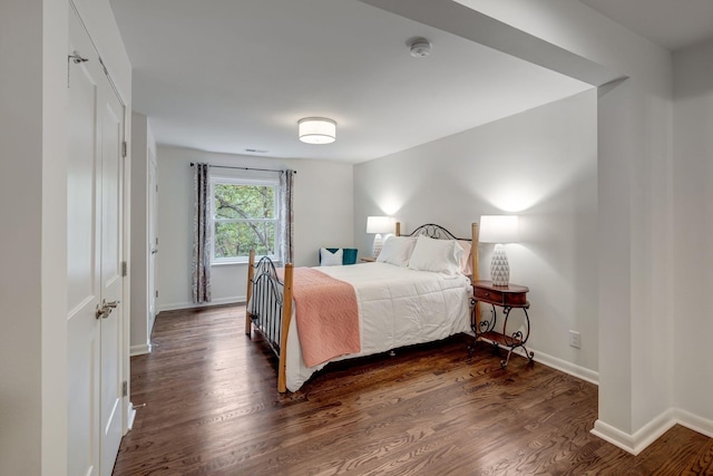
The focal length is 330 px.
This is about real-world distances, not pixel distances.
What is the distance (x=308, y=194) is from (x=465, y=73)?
3869 millimetres

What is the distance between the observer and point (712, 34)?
1920mm

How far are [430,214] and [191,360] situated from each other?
3.24 meters

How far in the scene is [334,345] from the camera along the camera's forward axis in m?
2.78

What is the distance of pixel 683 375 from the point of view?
2.13 m

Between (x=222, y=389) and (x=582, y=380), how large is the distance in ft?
9.60

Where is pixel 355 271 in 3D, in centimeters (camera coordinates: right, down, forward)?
(-1, 39, 383)

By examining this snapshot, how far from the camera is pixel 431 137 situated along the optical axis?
14.0ft

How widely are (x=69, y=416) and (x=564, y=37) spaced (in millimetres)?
2591

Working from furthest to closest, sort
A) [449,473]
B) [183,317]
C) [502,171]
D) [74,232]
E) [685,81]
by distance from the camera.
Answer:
[183,317], [502,171], [685,81], [449,473], [74,232]

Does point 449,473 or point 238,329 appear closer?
point 449,473

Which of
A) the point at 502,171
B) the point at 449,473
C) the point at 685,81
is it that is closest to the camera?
the point at 449,473

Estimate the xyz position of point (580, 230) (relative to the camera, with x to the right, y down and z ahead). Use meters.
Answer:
(1.90, -0.07, 2.81)

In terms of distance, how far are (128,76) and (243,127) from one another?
1675 mm

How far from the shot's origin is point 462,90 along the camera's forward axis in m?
2.75

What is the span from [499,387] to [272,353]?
6.86 feet

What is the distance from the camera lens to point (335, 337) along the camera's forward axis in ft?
9.20

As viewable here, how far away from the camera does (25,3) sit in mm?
776

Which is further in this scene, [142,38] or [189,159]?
[189,159]

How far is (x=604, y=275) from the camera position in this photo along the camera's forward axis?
2.01 meters

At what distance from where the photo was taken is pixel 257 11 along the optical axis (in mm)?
1738

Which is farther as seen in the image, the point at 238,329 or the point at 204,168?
the point at 204,168

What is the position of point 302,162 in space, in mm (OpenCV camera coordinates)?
(-950, -1332, 5840)
